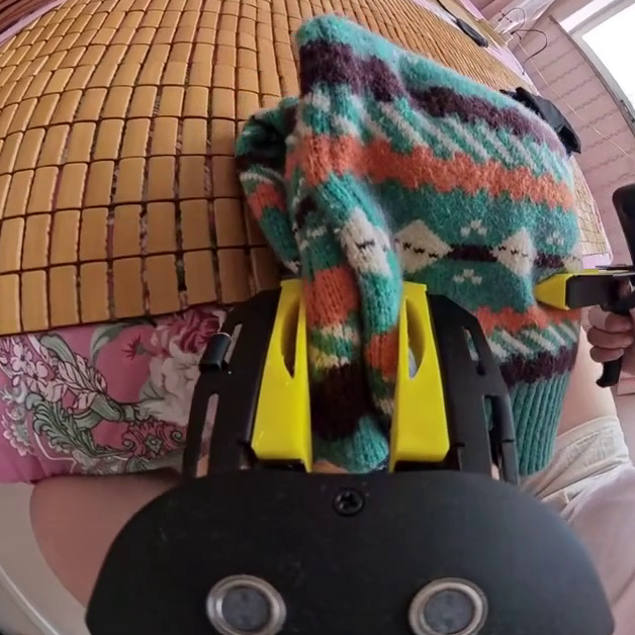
[request] i need the depth for point (x=424, y=49)
[reply] 446 millimetres
[request] Estimate the distance between the camera and point (x=210, y=223).
[reply] 214 millimetres
[request] From point (x=210, y=223), how far is point (x=424, y=49)?
[reply] 686 millimetres
[request] how far behind point (x=247, y=110), depth-wise, is point (x=540, y=79)?
[reply] 910 millimetres
[request] How far away from the viewer does point (x=584, y=383) sit?
[reply] 332 millimetres
[request] Distance from point (x=584, y=383) to point (x=540, y=79)?
[reply] 2304 millimetres
[request] What's the range from the camera to point (x=222, y=148)?
[reply] 223 millimetres
[request] What distance separates point (x=138, y=249) from the camera?
[reply] 193 millimetres
